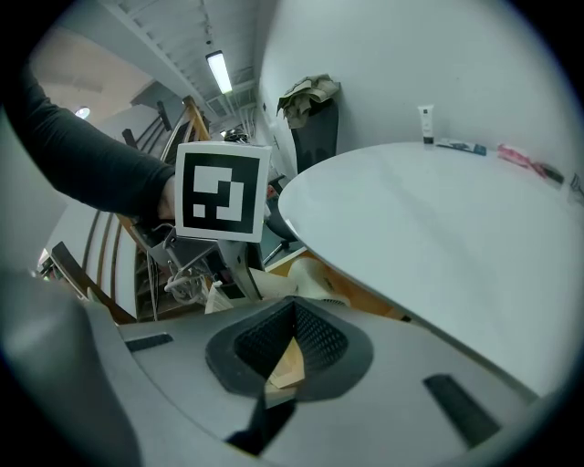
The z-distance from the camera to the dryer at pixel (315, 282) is 16.8 centimetres.
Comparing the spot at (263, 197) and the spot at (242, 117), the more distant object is the spot at (242, 117).
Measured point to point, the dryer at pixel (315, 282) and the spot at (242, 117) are 438.2 centimetres apart.
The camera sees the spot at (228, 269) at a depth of 10.8 centimetres.
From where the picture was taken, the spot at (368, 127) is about 57.8 centimetres away.
